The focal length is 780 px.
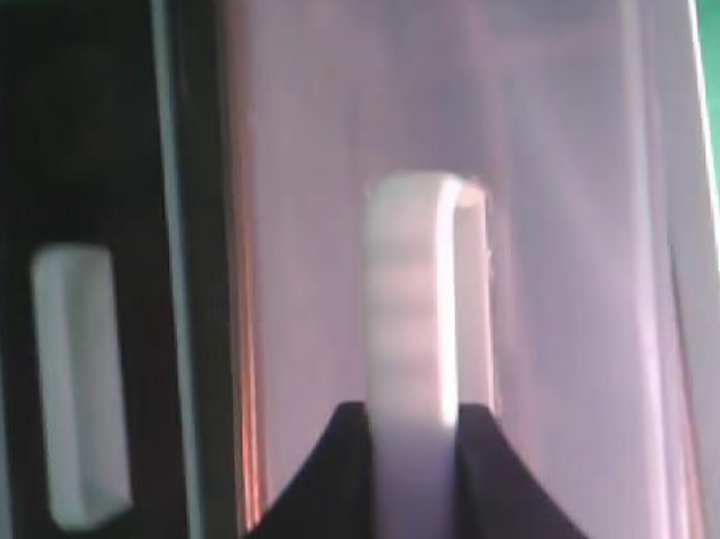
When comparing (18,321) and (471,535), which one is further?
(18,321)

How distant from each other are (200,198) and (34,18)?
0.378ft

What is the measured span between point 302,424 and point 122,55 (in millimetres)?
162

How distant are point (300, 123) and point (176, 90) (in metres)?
0.050

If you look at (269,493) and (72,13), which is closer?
(269,493)

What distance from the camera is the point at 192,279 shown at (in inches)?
11.55

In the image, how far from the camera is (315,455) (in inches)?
3.82

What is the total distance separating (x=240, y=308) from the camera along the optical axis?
0.944 feet

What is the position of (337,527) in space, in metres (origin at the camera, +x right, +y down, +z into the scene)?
(-0.002, 0.026, 0.082)

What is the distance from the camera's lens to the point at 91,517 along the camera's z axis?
0.932ft

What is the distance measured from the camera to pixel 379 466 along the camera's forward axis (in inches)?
4.01

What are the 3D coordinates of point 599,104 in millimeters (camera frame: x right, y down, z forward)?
(85, -59, 270)

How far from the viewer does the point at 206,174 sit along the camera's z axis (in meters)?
0.295

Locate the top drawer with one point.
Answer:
(573, 70)

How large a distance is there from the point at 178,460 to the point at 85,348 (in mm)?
52

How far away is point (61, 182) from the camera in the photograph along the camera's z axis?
0.320 meters

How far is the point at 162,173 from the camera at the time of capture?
305 millimetres

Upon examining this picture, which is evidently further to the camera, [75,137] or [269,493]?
[75,137]
